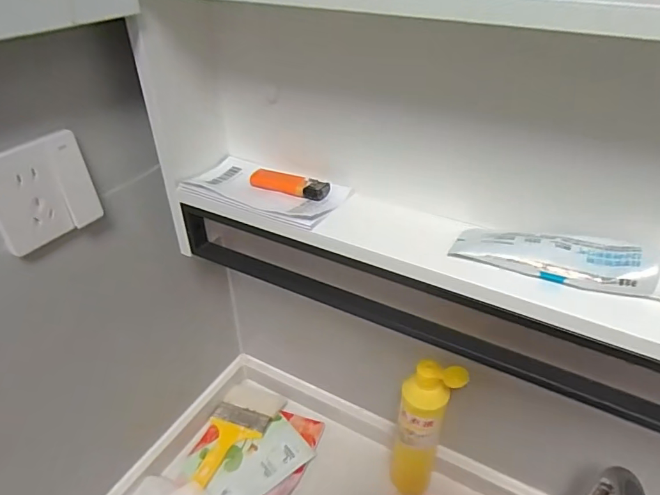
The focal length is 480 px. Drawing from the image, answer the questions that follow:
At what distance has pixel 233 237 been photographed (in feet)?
2.16

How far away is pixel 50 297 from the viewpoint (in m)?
0.50

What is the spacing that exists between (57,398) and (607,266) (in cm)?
61.0

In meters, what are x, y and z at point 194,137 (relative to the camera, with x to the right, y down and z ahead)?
(-0.142, -0.115, 0.506)

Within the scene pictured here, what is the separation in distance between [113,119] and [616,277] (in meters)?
0.47

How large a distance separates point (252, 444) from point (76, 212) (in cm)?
41.6

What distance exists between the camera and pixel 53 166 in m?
0.42

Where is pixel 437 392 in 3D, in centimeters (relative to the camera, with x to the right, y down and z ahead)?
(11.9, 16.0, 51.9)

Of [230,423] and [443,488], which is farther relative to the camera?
[230,423]

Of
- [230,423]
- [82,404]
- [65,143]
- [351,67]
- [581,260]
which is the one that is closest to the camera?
[581,260]

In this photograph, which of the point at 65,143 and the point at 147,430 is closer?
the point at 65,143

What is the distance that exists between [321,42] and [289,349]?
50.4cm

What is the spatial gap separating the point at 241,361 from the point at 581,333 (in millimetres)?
559

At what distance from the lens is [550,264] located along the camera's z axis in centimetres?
36.3

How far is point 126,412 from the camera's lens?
25.55 inches

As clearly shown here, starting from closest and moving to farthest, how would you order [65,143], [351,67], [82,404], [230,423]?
[65,143] → [351,67] → [82,404] → [230,423]

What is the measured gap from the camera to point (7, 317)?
0.48 m

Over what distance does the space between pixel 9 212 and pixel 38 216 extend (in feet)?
0.08

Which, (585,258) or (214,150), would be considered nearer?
(585,258)

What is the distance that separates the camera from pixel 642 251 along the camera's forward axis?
347mm

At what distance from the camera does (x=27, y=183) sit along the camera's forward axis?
0.40 metres

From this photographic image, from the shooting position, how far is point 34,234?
0.42 metres

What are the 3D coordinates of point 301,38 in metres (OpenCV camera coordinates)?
(-0.029, -0.209, 0.486)
